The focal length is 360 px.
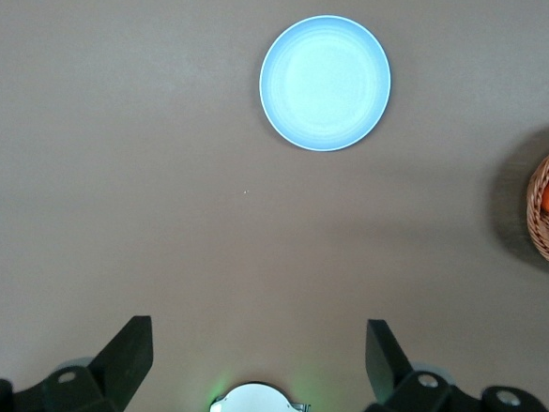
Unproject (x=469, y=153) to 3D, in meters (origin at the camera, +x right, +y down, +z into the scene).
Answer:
(0.318, -0.086, 0.582)

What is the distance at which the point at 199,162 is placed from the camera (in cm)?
62.3

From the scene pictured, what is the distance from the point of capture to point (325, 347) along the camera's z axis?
698 millimetres

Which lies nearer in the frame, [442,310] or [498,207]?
[498,207]

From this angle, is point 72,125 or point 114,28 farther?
point 72,125

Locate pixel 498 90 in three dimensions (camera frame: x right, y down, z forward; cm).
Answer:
(35.0, -18.0, 55.3)

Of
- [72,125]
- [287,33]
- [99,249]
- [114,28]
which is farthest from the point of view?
[99,249]

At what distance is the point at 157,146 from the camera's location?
621 millimetres

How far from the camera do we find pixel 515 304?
2.111 feet

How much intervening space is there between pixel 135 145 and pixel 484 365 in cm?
75.8

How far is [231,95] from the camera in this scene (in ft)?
1.933

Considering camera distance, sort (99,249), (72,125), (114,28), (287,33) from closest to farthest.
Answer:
1. (287,33)
2. (114,28)
3. (72,125)
4. (99,249)

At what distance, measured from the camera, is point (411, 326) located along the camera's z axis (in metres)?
0.671

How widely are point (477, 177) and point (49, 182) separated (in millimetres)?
741

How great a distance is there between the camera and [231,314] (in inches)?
27.35

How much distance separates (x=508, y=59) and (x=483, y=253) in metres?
0.319

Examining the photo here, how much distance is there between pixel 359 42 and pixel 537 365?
671mm

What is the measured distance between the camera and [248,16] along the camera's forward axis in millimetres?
556

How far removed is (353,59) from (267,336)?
516 mm

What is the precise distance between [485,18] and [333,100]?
25.3 centimetres

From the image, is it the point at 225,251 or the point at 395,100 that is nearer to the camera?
the point at 395,100

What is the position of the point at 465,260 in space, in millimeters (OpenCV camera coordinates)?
(337, 96, 629)

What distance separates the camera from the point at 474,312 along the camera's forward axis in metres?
0.654
